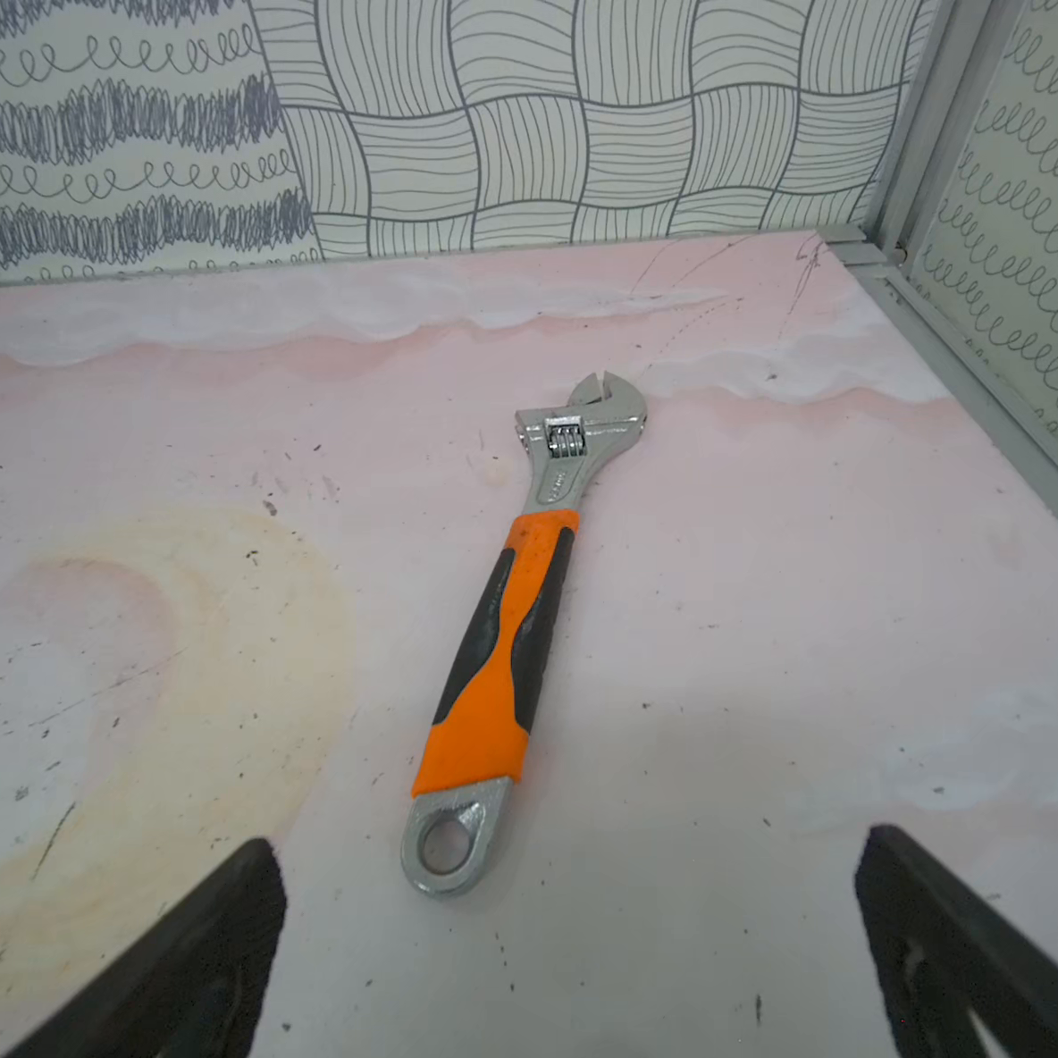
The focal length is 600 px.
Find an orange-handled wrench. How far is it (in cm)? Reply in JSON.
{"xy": [484, 717], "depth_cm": 17.0}
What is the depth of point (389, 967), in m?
0.147
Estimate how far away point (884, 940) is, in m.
0.089
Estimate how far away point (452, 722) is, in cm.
17.0
